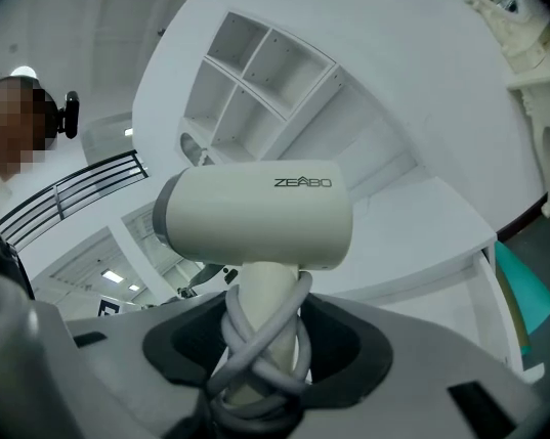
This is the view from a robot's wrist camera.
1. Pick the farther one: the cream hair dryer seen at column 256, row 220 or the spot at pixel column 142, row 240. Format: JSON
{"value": "spot at pixel column 142, row 240"}
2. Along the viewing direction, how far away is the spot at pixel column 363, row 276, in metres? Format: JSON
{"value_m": 0.369}
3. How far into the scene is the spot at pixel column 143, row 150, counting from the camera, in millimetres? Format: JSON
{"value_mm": 1881}
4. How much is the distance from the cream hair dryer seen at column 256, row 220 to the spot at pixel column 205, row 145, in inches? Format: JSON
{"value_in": 37.2}
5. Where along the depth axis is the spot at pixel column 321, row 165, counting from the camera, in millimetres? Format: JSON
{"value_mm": 96}
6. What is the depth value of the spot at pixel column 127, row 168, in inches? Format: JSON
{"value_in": 77.4}
